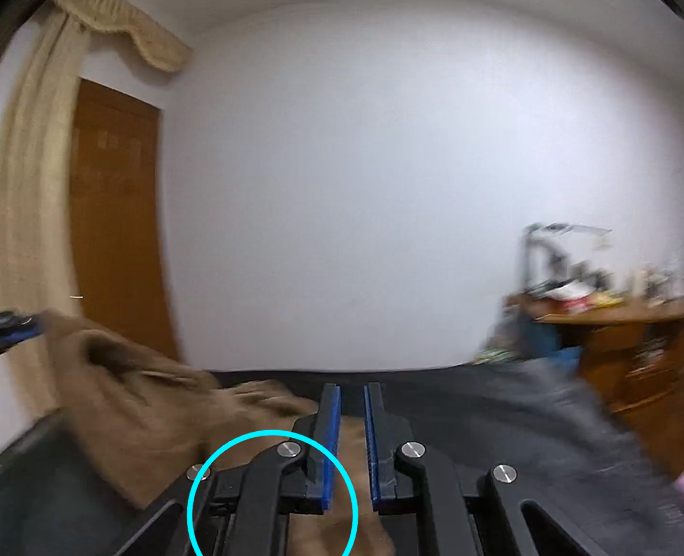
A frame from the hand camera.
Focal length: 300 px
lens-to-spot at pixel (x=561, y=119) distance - 1.34 m
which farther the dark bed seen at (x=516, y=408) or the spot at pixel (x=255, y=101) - the spot at pixel (x=255, y=101)
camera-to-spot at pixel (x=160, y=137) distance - 1.65 m
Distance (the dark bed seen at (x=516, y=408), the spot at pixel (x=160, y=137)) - 2.34 m
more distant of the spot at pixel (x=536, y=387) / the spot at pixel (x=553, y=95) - the spot at pixel (x=553, y=95)
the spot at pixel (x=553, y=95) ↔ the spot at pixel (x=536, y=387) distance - 1.98 m
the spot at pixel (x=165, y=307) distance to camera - 1.78 m
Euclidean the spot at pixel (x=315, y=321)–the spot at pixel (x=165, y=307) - 1.05 m
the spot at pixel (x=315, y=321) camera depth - 1.73 m
